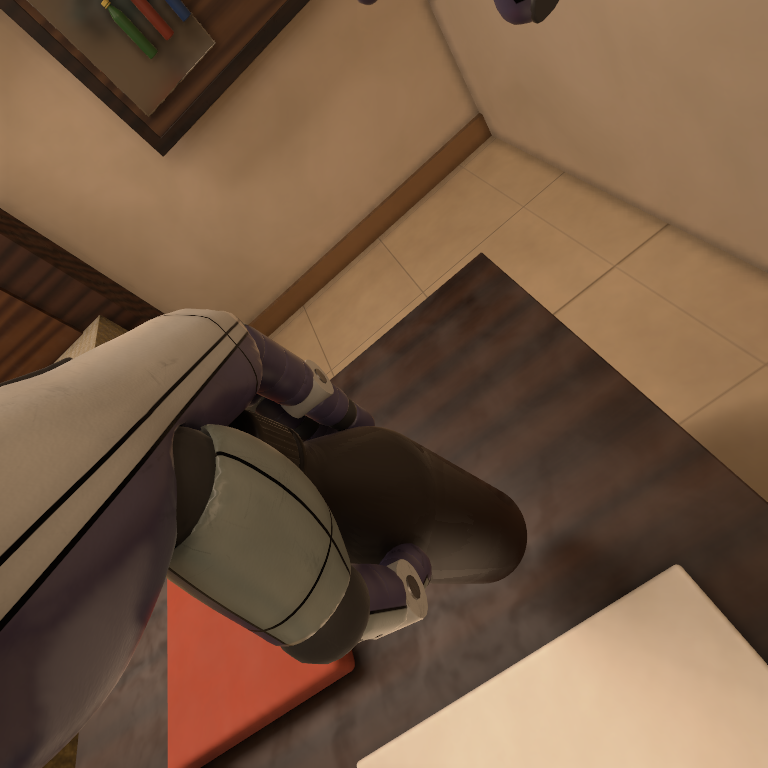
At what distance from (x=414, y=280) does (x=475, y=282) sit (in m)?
1.04

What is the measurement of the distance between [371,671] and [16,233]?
1465 mm

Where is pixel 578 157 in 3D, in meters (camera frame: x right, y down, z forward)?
(0.529, -0.616, 1.240)

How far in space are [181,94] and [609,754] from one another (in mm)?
1524

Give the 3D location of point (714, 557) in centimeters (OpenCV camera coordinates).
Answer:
(20.4, 10.7, 28.2)

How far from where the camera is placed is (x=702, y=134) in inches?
31.79

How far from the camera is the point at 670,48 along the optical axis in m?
0.74

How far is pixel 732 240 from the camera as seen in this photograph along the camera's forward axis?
3.075 feet

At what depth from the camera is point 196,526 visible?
0.07 m

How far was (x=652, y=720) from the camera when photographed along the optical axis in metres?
0.26

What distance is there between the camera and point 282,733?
386mm

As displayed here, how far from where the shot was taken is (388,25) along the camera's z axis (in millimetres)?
1359

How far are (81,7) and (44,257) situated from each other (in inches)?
24.09

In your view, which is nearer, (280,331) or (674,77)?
(674,77)

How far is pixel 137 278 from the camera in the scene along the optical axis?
1.57m

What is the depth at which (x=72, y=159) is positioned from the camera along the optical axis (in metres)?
1.30

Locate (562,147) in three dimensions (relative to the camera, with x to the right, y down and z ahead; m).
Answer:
(0.500, -0.663, 1.277)

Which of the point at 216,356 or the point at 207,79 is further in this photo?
the point at 207,79

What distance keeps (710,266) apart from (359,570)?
1167mm

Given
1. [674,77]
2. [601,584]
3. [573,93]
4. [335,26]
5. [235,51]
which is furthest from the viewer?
[335,26]

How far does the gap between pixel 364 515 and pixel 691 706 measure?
24.5cm

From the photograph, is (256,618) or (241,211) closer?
(256,618)

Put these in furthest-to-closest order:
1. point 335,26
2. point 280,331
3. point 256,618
1. point 280,331
2. point 335,26
3. point 256,618
